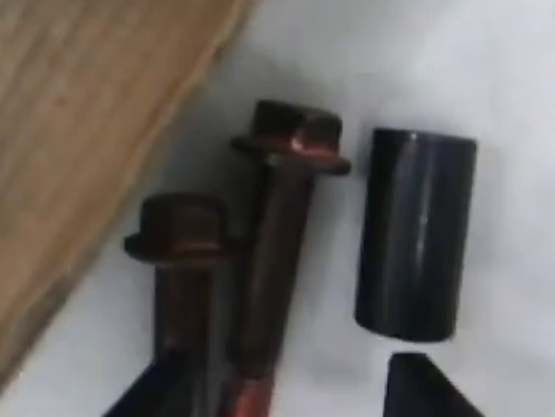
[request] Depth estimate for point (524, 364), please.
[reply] 14.1 cm
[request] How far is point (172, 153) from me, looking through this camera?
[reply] 13.6 cm
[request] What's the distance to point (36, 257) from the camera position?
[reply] 13.7 cm
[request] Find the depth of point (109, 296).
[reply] 13.9 cm
